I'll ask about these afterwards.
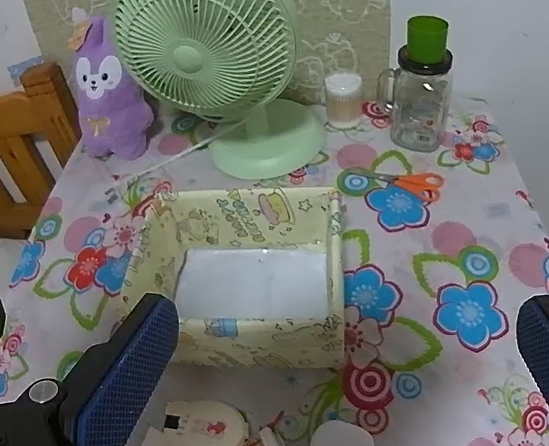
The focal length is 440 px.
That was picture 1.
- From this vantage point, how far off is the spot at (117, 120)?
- 62.9 cm
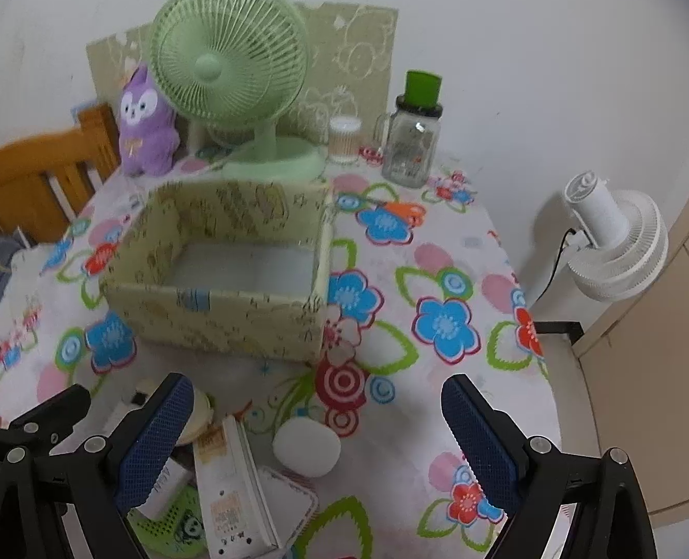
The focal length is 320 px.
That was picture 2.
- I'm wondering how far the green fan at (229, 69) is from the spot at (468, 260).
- 38.1 cm
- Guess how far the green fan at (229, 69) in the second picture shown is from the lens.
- 28.4 cm
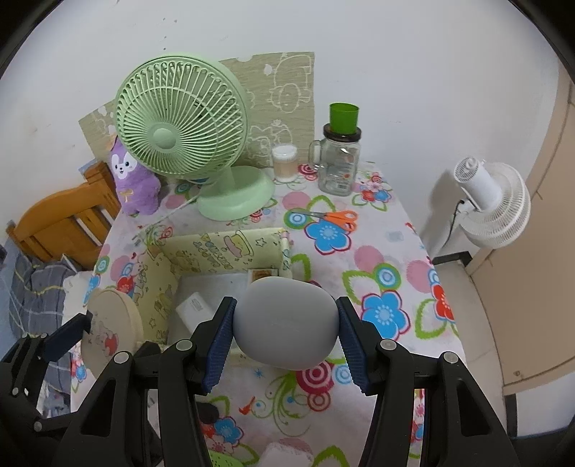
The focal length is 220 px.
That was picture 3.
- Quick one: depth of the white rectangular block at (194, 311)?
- 28.1 cm
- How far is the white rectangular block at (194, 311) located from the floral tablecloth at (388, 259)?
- 31.9 cm
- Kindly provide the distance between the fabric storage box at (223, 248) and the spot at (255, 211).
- 16.2 cm
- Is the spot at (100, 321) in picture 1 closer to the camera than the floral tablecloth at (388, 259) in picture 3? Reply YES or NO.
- NO
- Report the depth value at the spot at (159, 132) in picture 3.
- 22.8 cm
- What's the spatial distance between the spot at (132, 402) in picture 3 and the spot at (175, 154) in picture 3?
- 30.2 cm
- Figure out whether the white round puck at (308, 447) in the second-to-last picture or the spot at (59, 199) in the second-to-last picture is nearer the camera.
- the white round puck at (308, 447) in the second-to-last picture
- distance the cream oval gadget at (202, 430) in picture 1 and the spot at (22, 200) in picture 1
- 82.1 cm
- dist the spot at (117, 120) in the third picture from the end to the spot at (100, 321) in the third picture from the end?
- 30.9 cm
